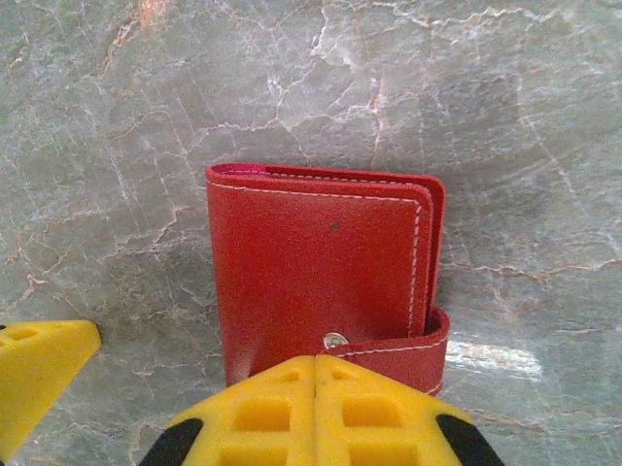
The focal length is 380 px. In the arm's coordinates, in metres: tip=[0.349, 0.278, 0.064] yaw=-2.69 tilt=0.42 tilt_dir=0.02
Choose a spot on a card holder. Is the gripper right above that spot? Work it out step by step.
Card holder: at (321, 271)
Going straight down, the gripper lands at: (345, 326)
Error right in the image ≈ -0.007 m
Error up in the image ≈ 0.017 m
Image right, in the arm's axes = (cos(yaw), sin(yaw)) = (cos(-2.69), sin(-2.69)) = (-0.900, -0.436)
Image up, in the arm's axes = (-sin(yaw), cos(yaw)) = (0.436, -0.900)
Move = error right × image right + error up × image up = -0.007 × (-0.900, -0.436) + 0.017 × (0.436, -0.900) = (0.014, -0.012) m
Goal = tip + move = (0.349, 0.278) + (0.014, -0.012) = (0.363, 0.266) m
Distance to move = √(0.014² + (-0.012)²) = 0.018 m
Lined up (within 0.02 m)? 0.018 < 0.02, so yes
